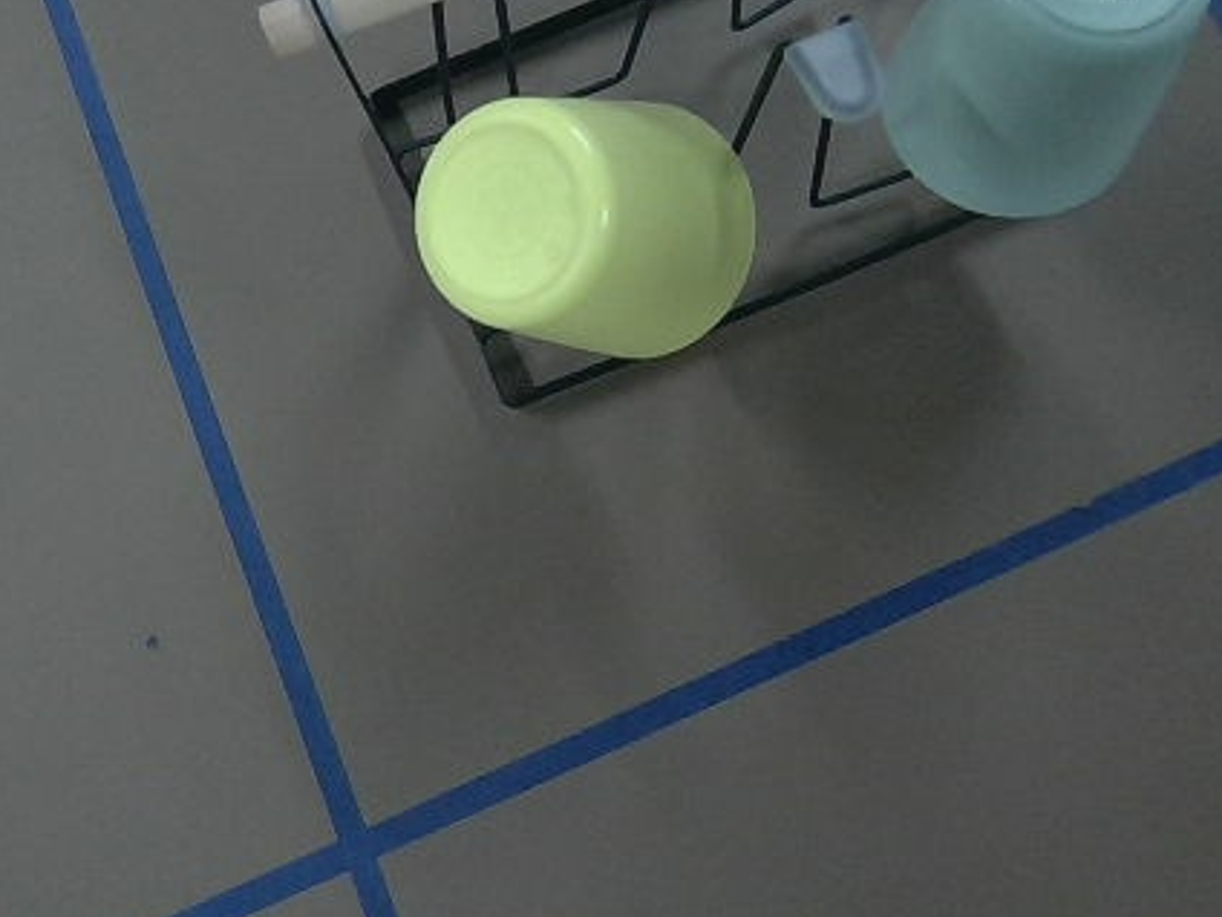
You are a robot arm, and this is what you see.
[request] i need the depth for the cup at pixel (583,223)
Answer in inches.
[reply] 12.8 inches.
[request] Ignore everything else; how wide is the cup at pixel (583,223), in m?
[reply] 0.066 metres.
